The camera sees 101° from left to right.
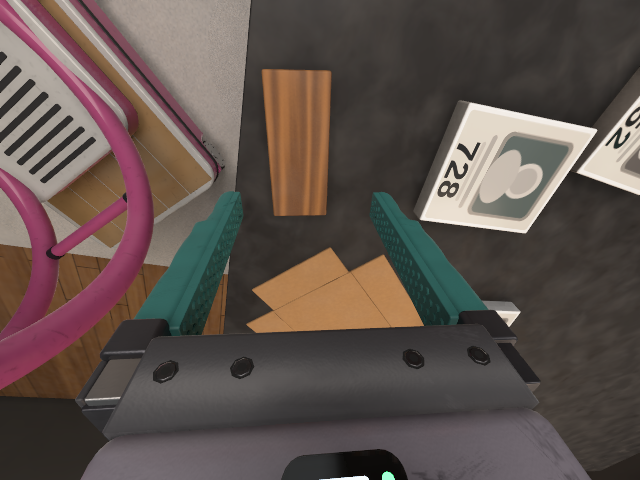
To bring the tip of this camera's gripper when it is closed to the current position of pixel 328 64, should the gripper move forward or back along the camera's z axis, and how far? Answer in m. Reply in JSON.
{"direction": "forward", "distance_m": 0.061}

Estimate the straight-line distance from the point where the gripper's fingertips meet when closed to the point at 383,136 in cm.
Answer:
14.6

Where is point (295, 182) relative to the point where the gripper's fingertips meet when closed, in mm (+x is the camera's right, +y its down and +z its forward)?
(-18, -38, 110)

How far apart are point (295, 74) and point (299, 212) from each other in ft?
0.432

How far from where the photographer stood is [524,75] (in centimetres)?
24.3

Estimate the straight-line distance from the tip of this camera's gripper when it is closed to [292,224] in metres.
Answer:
0.147

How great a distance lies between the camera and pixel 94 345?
4.794ft

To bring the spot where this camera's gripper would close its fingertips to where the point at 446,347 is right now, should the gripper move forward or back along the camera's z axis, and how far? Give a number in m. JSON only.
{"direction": "back", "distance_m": 0.106}

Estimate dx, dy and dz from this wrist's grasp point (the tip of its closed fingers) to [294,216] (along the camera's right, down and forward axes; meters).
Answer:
(-0.022, -0.005, 0.139)

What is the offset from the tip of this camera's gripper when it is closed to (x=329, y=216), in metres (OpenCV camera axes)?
(0.019, -0.005, 0.143)

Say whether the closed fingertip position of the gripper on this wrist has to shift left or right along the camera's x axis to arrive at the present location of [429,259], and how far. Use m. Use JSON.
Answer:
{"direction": "right", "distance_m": 0.052}

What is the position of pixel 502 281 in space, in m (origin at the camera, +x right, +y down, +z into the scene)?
(0.271, 0.062, 0.391)

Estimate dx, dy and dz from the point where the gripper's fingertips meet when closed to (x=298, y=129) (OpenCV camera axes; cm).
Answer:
(-1.3, -8.2, 8.2)

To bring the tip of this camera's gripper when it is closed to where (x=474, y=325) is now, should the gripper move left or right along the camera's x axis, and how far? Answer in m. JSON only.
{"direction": "right", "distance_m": 0.047}

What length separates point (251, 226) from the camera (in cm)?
30.9

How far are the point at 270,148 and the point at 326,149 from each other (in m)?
0.055

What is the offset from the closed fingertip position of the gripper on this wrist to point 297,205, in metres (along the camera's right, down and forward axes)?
(-0.017, -0.016, 0.125)

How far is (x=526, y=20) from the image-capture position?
8.70 inches

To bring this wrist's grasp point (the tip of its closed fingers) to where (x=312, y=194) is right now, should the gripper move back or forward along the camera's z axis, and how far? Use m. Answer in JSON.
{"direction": "forward", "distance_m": 0.119}

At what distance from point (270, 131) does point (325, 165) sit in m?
0.062
